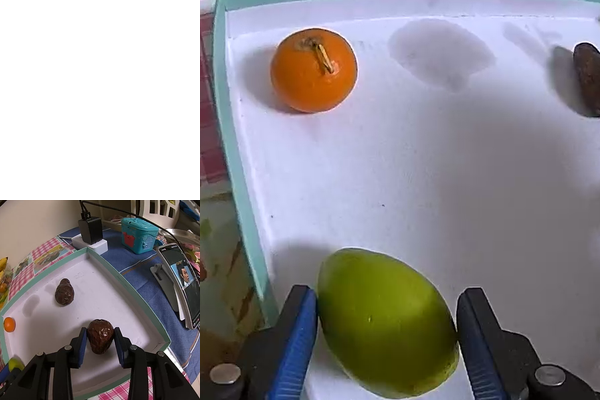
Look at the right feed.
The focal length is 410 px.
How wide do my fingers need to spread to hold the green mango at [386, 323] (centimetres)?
3.7 cm wide.
